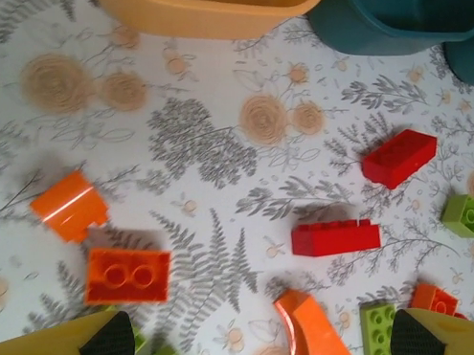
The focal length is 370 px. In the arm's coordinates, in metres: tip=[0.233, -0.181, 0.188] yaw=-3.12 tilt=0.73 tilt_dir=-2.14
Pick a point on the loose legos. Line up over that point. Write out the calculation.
Loose legos: pixel (337, 236)
Spot straight below the gripper: (152, 277)
Gap right in the image ~ 0.133 m
Gap up in the image ~ 0.023 m
Image right, in the arm's axes = (cos(yaw), sin(yaw)) = (cos(-3.12), sin(-3.12)) = (-1.000, -0.022)
Image up, in the arm's axes = (-sin(yaw), cos(yaw)) = (0.022, -1.000)
Move = gap right * image right + gap up * image up = 0.133 * (-1.000, -0.022) + 0.023 * (0.022, -1.000) = (-0.132, -0.026) m
New position = tip + move = (0.233, -0.181) + (-0.132, -0.026) = (0.101, -0.207) m
Distance to move = sqrt((-0.132)**2 + (-0.026)**2) = 0.135 m
Lined up before moving (within 0.02 m)? 0.135 >= 0.02, so no
